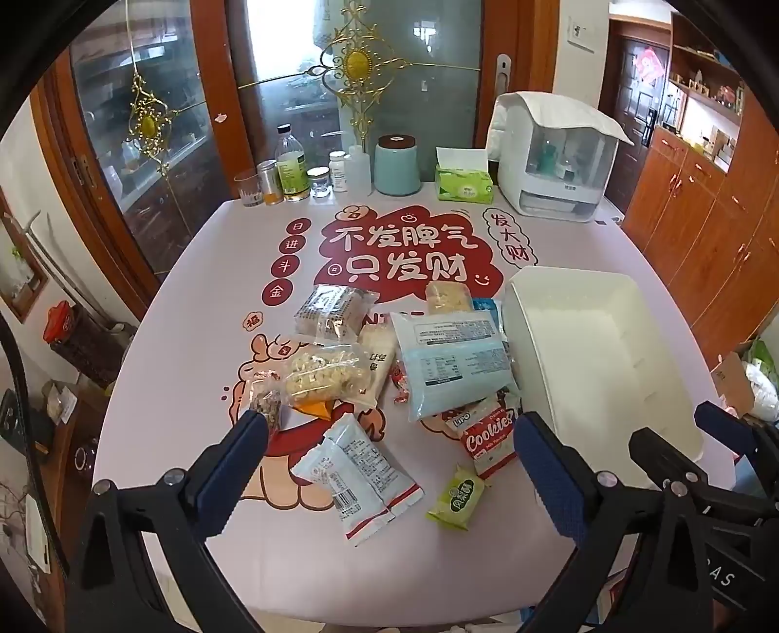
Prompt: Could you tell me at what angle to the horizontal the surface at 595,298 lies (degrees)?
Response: 84

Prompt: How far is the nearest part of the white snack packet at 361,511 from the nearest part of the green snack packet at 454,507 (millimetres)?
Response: 36

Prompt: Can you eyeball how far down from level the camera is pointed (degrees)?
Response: 50

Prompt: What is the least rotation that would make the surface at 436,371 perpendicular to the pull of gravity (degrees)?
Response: 14

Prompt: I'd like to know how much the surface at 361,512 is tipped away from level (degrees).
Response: 41

